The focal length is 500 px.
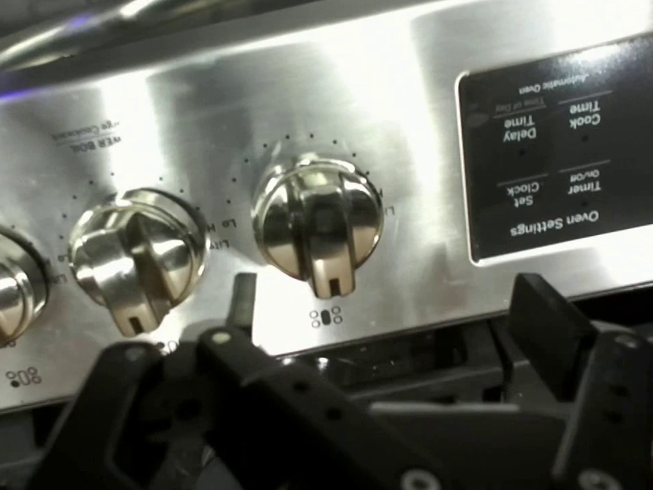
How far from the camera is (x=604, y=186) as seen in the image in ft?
0.727

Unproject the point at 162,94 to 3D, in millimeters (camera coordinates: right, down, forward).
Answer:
(-62, -57, 186)

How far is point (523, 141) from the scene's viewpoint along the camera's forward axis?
0.685 ft

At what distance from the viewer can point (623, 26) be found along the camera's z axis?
193 millimetres

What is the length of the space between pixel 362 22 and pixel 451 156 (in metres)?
0.064

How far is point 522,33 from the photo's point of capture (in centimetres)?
19.0

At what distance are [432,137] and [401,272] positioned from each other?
62 mm

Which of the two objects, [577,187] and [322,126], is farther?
[577,187]

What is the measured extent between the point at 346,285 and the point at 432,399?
0.099m

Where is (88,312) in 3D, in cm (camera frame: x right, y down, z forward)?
(-10.9, 3.1, 22.1)

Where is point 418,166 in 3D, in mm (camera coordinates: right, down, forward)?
(38, -33, 209)

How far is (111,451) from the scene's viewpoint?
8.1 centimetres

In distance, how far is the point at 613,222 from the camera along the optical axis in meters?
0.230

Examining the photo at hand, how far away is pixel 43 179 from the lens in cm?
19.3

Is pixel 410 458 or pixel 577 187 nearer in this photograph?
pixel 410 458

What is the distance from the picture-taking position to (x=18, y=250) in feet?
0.656

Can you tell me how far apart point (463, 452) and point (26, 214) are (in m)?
0.191

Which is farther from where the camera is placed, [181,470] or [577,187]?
[181,470]

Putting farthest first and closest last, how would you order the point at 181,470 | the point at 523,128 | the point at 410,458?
the point at 181,470 > the point at 523,128 > the point at 410,458

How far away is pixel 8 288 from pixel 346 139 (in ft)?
0.487

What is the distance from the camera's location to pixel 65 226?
20.3 cm

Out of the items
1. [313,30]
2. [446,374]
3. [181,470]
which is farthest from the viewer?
[181,470]

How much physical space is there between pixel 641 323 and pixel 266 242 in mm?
191
